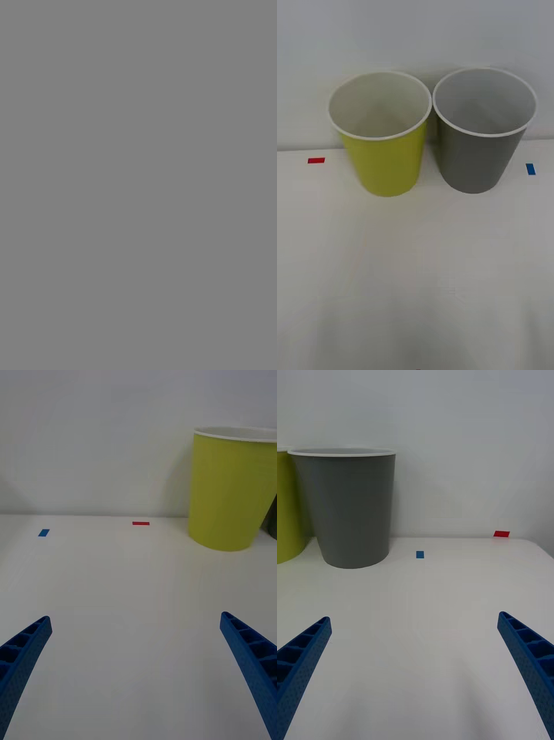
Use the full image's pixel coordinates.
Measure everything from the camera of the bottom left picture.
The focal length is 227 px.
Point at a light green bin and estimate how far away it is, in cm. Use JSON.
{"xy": [231, 492], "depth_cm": 42.8}
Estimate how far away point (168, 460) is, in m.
0.567
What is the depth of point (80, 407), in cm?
50.1
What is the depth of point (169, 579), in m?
0.427
